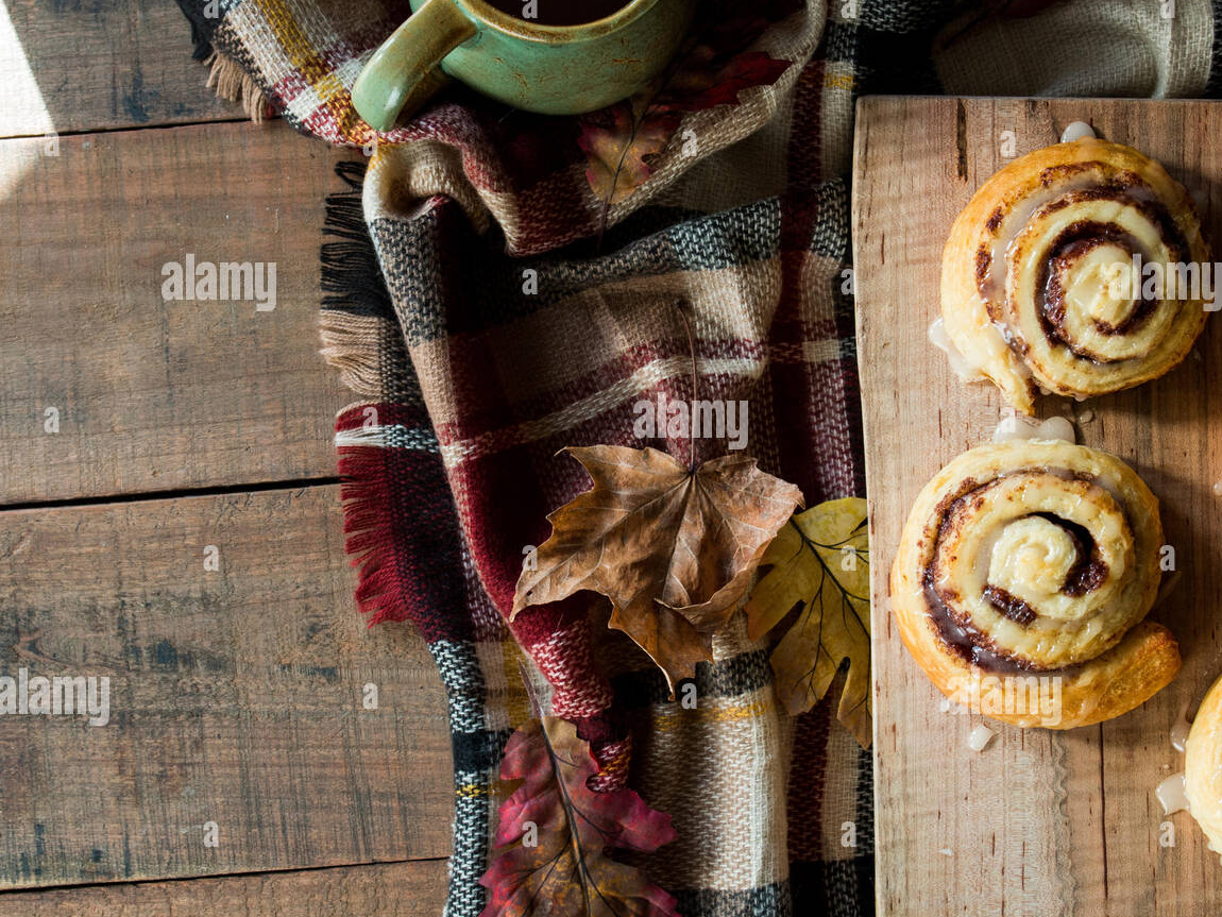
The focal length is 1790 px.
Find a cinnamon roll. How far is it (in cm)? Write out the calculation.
Location: (1035, 586)
Endpoints: (968, 453), (1101, 717)
Span in the image = √((1101 - 968)² + (717 - 453)²) = 296 px
Actual span ≈ 8.5 cm
Depth = focal length × actual span / span in the image = 1790 × 8.5 / 296 = 51.4 cm
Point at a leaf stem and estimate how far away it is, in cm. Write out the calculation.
Location: (692, 379)
Endpoints: (678, 299), (694, 473)
Span in the image = √((694 - 678)² + (473 - 299)²) = 175 px
Actual span ≈ 5.4 cm
Depth = focal length × actual span / span in the image = 1790 × 5.4 / 175 = 55.2 cm
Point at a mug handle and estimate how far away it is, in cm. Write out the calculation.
Location: (410, 63)
Endpoints: (365, 121), (456, 3)
Span in the image = √((456 - 365)² + (121 - 3)²) = 149 px
Actual span ≈ 4.2 cm
Depth = focal length × actual span / span in the image = 1790 × 4.2 / 149 = 50.5 cm
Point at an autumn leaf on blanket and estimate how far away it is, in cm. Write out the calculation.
Location: (659, 545)
Endpoints: (515, 587), (802, 501)
Span in the image = √((802 - 515)² + (587 - 501)²) = 300 px
Actual span ≈ 9.1 cm
Depth = focal length × actual span / span in the image = 1790 × 9.1 / 300 = 54.3 cm
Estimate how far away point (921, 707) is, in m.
0.53
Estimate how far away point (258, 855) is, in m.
0.58
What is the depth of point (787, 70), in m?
0.54
